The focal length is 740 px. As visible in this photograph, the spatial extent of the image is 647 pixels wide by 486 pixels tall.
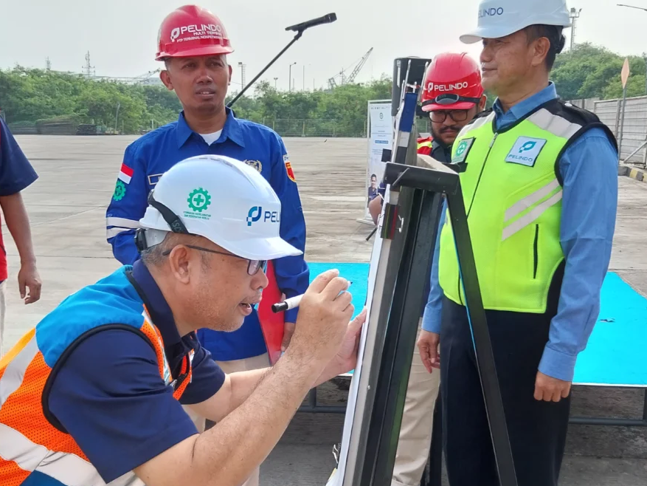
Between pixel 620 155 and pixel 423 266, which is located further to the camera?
pixel 620 155

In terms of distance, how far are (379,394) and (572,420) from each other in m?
2.33

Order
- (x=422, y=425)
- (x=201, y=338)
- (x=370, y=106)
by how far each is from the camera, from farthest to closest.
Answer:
(x=370, y=106) > (x=422, y=425) > (x=201, y=338)

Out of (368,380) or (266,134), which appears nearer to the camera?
(368,380)

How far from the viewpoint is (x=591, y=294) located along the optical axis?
2.14 m

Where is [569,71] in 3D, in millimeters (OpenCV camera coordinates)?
(22885, -15994, 69951)

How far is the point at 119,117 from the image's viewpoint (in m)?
68.0

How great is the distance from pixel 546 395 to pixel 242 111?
60.5 m

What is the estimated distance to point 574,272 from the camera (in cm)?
216

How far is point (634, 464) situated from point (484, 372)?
2446 millimetres

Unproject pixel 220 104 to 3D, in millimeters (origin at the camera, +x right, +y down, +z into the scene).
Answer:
(-405, -542, 2888)

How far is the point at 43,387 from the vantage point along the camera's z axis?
4.62 ft

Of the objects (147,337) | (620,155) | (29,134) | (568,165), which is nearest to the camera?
(147,337)

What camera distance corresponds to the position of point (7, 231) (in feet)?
32.5

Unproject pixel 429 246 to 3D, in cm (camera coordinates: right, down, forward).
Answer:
(24, 1, 166)

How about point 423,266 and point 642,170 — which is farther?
point 642,170

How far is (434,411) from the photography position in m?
3.37

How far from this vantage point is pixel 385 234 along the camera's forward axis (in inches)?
65.1

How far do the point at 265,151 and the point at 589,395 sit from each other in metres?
2.96

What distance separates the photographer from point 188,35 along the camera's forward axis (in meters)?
2.83

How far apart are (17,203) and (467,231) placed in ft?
8.43

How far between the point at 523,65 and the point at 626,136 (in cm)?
2174

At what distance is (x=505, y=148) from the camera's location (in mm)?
2317
